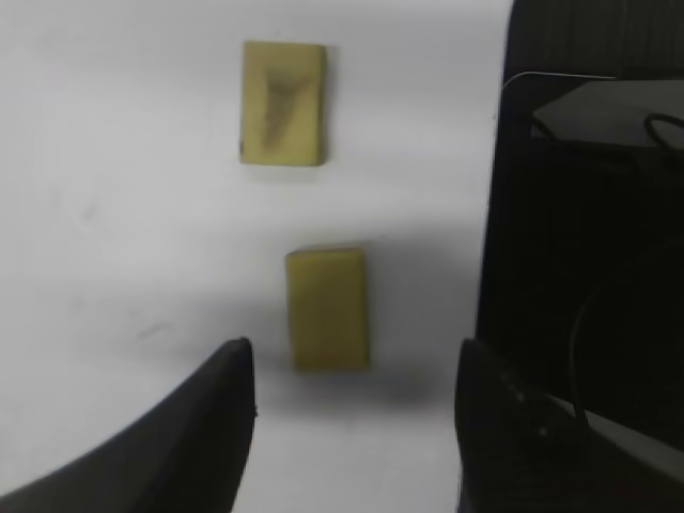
The fingertips will meet the pale yellow eraser near [283, 74] after a gripper-frame move of 18 millimeters to the left, 63 millimeters up and 47 millimeters forward.
